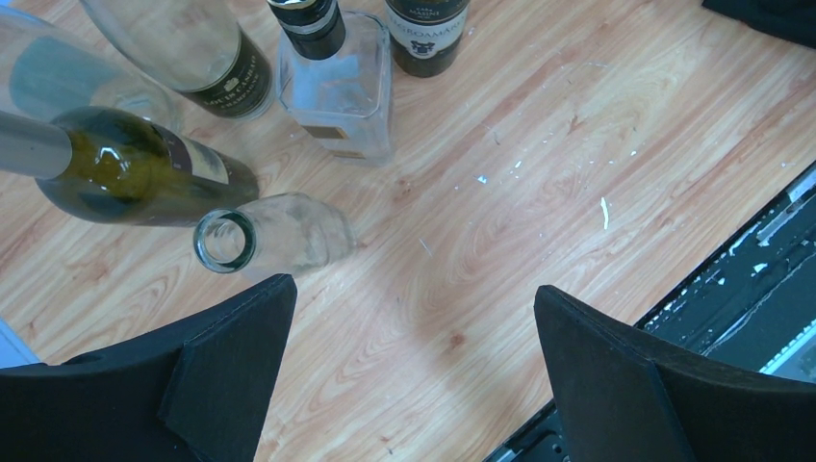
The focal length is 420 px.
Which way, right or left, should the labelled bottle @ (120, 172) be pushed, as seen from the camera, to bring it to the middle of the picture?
Right.
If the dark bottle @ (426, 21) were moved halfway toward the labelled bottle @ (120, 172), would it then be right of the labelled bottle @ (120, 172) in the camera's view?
Yes.
